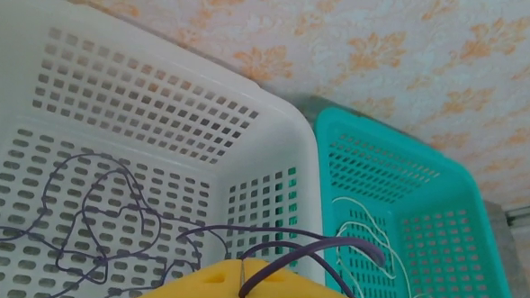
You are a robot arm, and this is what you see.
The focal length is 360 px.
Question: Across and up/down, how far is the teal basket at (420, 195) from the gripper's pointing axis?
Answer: Right: 228 mm and down: 180 mm

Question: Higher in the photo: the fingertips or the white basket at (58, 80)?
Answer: The white basket at (58, 80)

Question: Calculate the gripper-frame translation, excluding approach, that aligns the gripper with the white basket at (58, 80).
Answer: Left: 135 mm and up: 3 mm

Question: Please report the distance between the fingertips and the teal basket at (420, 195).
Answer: 426 mm

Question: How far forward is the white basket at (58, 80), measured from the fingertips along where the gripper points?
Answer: 182 mm

